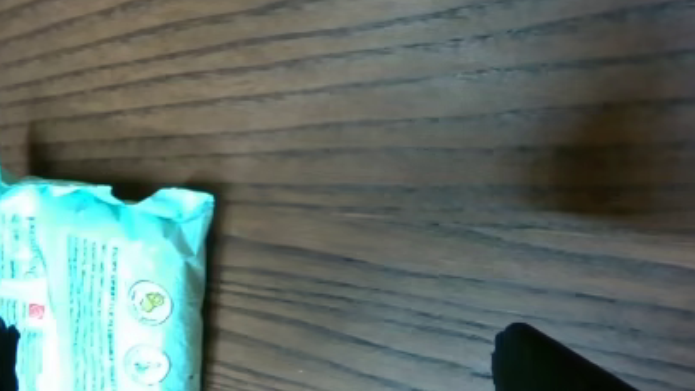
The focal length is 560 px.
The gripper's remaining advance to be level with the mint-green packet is 0.052 metres.
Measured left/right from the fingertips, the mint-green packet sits 0.048 metres left.
